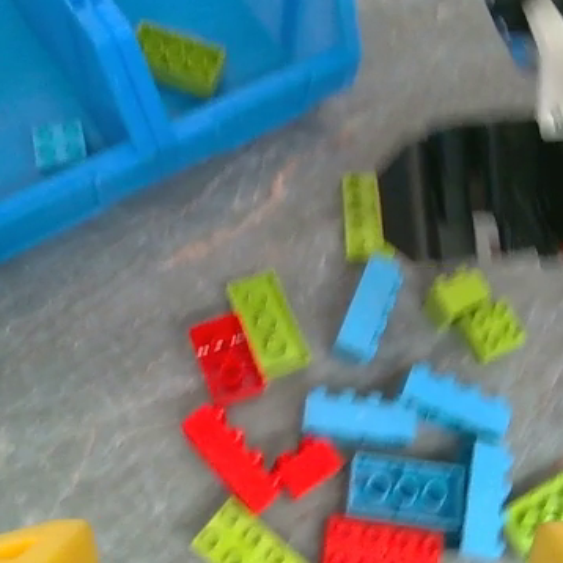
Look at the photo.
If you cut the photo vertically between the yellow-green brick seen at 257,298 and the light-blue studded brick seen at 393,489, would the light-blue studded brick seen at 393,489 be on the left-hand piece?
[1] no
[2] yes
[1]
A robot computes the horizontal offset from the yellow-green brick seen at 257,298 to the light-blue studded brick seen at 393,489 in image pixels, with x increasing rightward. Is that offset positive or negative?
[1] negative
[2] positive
[2]
